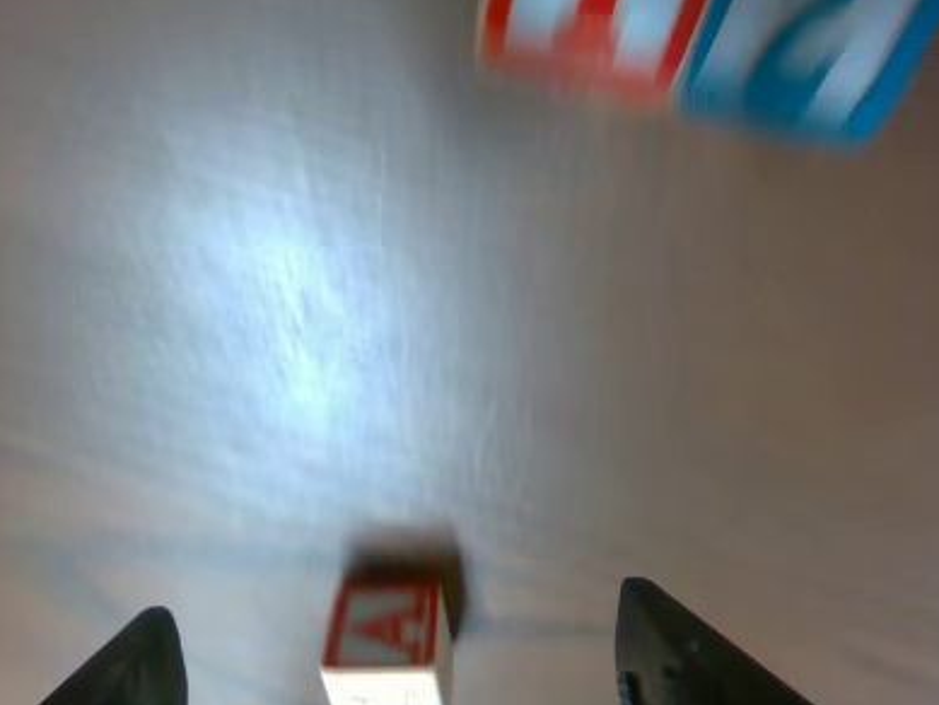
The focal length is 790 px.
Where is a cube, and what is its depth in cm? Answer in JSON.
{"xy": [389, 633], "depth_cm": 20.0}
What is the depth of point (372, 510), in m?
0.204
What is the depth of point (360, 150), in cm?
15.4
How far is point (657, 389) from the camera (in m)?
0.174
